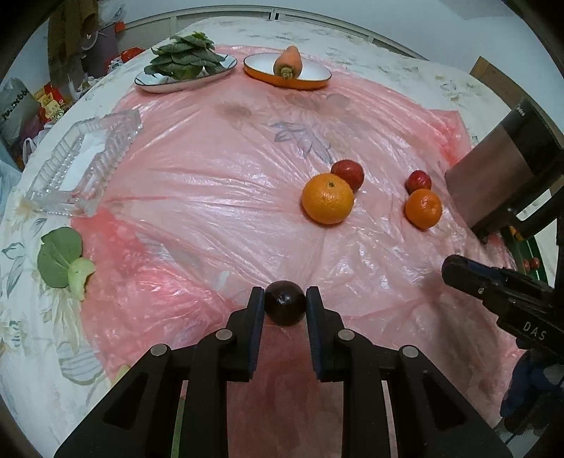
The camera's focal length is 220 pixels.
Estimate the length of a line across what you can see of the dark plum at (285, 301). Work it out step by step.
Real span ≈ 2.6 cm
Edges: (285, 280), (285, 326)
Span in pixels = 326 − 280 = 46 px
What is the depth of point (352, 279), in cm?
16.5
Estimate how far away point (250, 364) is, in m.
0.066
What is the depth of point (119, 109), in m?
0.218
